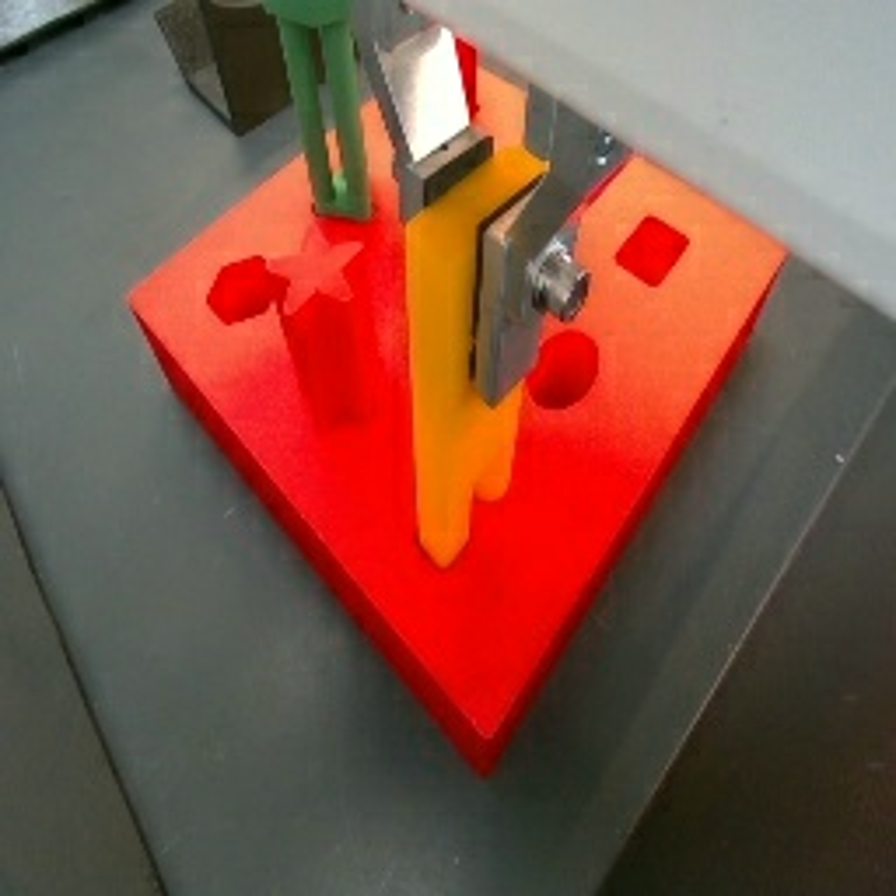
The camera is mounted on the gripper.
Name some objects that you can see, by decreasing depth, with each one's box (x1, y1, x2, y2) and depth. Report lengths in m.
- red shape sorter board: [130, 105, 784, 774]; 0.249 m
- red star-shaped block: [270, 224, 364, 315]; 0.189 m

